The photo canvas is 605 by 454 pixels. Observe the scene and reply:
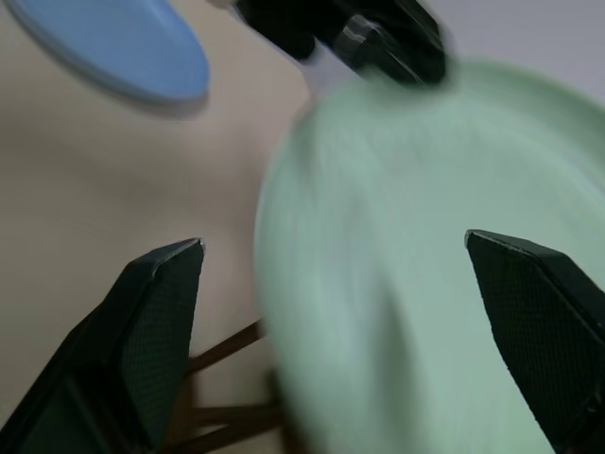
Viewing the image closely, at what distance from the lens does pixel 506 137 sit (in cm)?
17.1

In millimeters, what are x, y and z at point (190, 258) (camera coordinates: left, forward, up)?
(26, 92, -8)

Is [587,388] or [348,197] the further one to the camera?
[348,197]

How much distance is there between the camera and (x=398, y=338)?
131mm

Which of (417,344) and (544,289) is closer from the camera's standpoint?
(544,289)

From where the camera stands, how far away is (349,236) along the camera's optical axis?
0.149 m

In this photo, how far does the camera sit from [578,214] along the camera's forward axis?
0.536ft

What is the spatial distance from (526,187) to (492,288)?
0.103m

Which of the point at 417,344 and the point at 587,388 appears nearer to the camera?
the point at 587,388

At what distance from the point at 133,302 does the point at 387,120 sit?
0.454 feet

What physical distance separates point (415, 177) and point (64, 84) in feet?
0.856

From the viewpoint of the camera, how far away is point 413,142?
0.170 meters

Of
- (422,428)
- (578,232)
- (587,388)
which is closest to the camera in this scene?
(587,388)

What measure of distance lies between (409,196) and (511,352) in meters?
0.092

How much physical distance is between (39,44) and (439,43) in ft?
0.918

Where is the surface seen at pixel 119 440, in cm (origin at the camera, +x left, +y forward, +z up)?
(3.0, 6.3, -3.7)

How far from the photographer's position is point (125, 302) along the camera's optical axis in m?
0.066

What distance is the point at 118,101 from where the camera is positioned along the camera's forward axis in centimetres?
30.5

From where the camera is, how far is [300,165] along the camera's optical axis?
15.2cm

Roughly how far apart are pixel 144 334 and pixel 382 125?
13.8 cm

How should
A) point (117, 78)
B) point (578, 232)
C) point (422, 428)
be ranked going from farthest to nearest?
point (117, 78) > point (578, 232) > point (422, 428)

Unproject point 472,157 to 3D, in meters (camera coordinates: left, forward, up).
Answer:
(-0.081, 0.172, 0.032)

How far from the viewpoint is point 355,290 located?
137 millimetres
